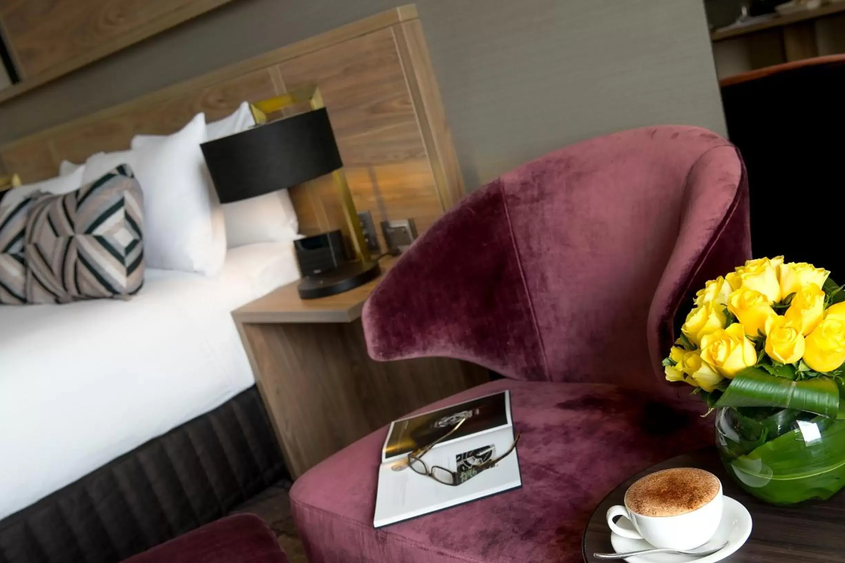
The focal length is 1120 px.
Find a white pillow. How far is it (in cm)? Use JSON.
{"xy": [176, 201], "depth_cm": 292.4}
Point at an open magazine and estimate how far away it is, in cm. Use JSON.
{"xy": [447, 459], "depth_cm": 183.2}
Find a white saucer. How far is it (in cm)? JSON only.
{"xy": [683, 562], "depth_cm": 135.4}
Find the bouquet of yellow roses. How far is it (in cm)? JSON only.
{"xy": [779, 377], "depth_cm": 133.7}
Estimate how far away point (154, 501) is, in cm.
260.7
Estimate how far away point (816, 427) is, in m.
1.349
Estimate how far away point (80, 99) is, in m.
3.672
